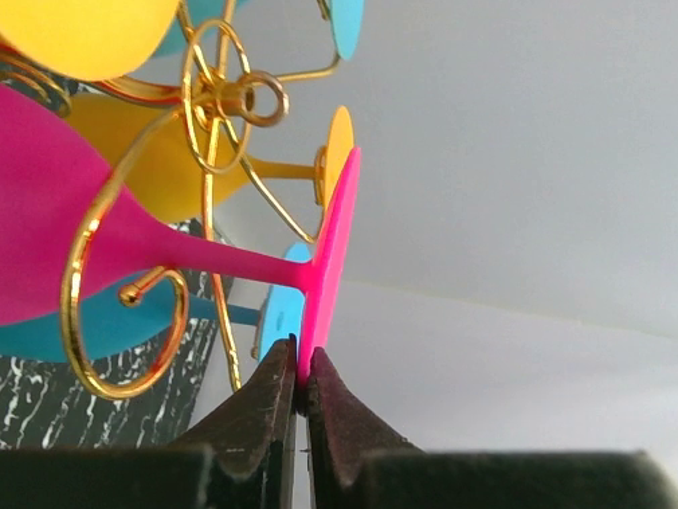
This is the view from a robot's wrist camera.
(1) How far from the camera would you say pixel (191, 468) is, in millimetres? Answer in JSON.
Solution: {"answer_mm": 32}
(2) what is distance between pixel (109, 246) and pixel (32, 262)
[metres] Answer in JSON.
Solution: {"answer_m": 0.020}
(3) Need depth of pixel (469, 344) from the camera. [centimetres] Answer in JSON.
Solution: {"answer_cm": 93.1}
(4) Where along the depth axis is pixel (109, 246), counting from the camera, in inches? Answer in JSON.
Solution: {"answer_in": 5.5}
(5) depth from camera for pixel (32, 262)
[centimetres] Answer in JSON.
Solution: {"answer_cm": 13.3}
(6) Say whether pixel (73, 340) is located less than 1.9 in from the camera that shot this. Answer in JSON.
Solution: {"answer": false}
